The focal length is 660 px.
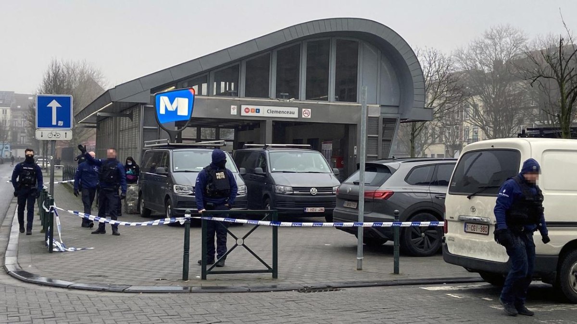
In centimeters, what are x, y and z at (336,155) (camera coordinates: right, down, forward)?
(216, -30, 2948)

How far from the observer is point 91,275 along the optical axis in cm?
906

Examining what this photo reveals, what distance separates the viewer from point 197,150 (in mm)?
17109

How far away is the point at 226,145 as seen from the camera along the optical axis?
22.6 meters

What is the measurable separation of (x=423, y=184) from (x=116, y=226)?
260 inches

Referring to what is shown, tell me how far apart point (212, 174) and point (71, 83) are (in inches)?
2017

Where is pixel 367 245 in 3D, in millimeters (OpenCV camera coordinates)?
(1570, 1660, 13070)

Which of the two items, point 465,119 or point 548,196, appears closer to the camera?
point 548,196

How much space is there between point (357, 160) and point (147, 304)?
21.5m

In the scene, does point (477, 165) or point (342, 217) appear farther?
point (342, 217)

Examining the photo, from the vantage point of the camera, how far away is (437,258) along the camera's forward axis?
11.6 metres

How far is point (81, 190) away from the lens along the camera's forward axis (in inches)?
611

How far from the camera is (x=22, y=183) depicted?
13.9 meters

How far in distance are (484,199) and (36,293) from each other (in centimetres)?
554

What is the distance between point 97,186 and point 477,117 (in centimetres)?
4776

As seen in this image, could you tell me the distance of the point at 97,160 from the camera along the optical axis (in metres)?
15.4

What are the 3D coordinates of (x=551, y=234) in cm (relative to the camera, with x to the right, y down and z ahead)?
(304, 84, 762)

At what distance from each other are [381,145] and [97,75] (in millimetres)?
48881

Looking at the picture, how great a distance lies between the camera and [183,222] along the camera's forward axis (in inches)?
372

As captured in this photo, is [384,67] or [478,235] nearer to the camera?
[478,235]

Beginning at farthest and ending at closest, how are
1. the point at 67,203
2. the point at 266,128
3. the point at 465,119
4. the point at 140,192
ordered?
the point at 465,119 > the point at 266,128 > the point at 67,203 > the point at 140,192

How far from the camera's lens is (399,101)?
29.7 m

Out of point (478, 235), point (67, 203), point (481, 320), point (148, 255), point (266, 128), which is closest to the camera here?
point (481, 320)
